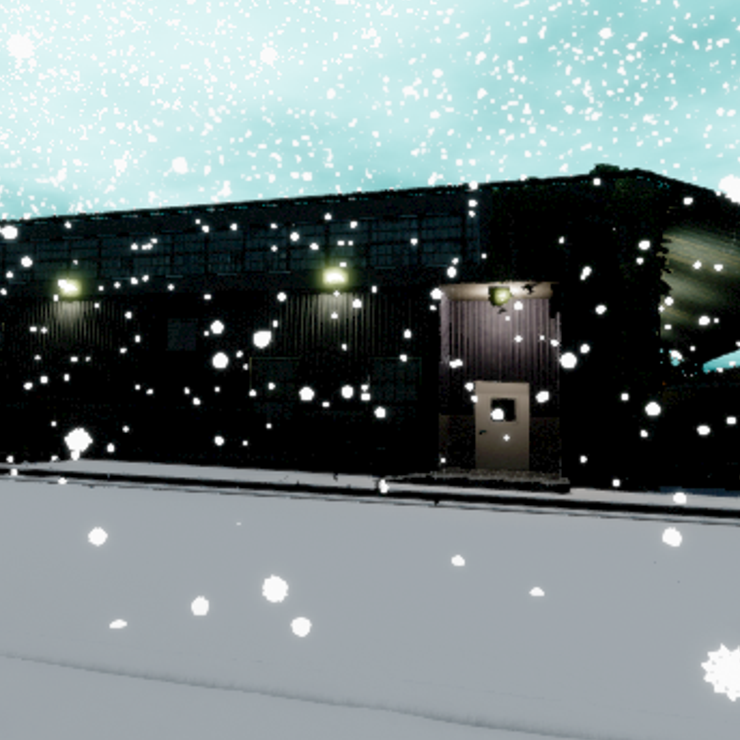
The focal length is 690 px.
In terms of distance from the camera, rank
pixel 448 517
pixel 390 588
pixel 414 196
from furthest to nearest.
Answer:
pixel 414 196 → pixel 448 517 → pixel 390 588

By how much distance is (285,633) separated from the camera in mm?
5538

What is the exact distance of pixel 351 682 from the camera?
147 inches

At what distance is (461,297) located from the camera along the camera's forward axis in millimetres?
20250

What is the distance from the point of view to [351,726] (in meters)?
3.29

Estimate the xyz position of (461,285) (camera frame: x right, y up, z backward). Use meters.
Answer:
(2.32, 2.28, -18.38)

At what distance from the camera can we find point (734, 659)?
2476 mm

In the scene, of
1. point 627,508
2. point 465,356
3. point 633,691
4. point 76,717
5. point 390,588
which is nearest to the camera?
point 76,717

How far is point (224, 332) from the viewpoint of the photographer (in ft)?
66.3

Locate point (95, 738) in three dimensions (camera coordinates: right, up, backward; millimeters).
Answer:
(-1205, -1601, -2971)

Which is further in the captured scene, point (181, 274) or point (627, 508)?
point (181, 274)

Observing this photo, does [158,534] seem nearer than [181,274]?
Yes

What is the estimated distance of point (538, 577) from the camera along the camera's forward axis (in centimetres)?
818

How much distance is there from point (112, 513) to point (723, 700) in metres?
9.61

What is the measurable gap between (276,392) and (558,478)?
26.0 ft

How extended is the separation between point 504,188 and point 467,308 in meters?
3.73

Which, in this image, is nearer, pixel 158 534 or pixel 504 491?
pixel 158 534

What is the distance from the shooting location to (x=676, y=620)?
6.62m

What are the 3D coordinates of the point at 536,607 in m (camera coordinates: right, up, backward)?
(1.54, -2.23, -6.83)

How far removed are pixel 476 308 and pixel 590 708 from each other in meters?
17.5

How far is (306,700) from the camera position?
356 centimetres

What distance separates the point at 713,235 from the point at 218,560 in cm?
1728

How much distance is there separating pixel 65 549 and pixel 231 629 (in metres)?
3.89
